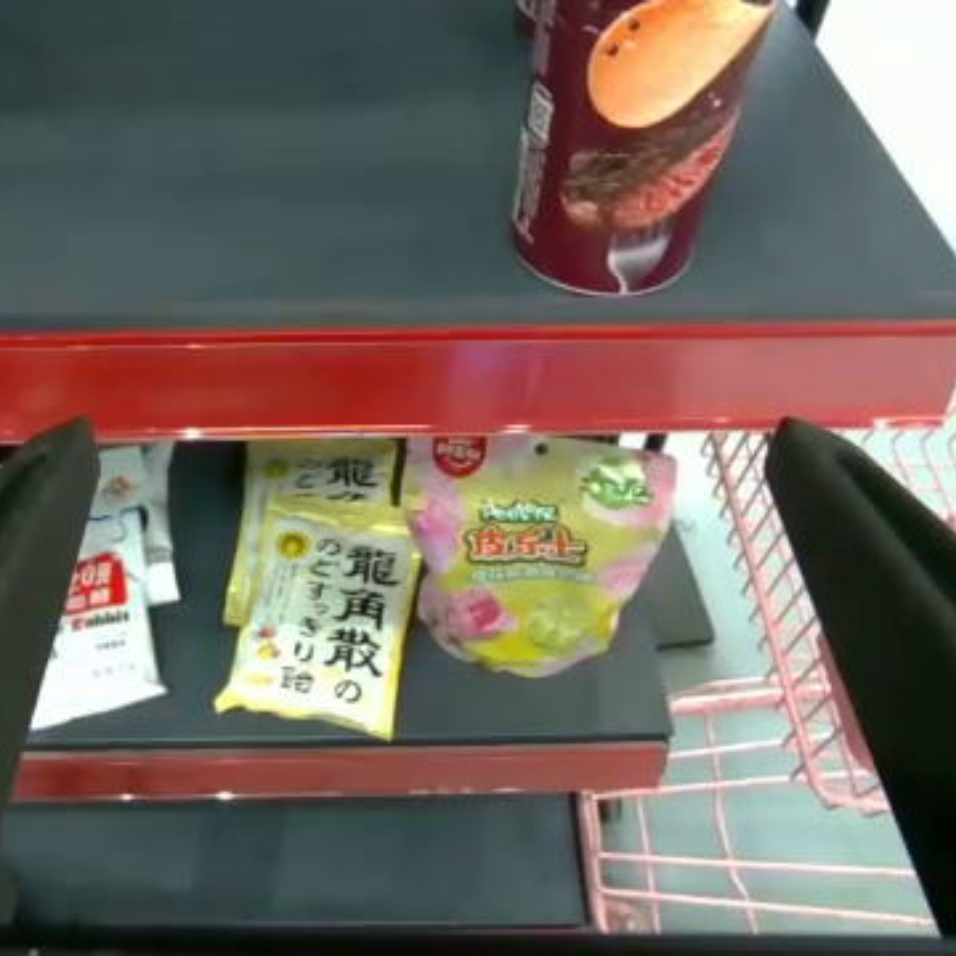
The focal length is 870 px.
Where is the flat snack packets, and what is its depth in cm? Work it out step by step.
Pixel: (351, 598)
Edge pixels: (303, 719), (340, 502)
Span in the image = √((340 - 303)² + (719 - 502)²) = 220 px
True span ≈ 18.2 cm
Depth = focal length · true span / span in the image = 870 · 18.2 / 220 = 72.0 cm
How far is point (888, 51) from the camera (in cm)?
222.5
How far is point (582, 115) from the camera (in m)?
0.255
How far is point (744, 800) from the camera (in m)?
1.086
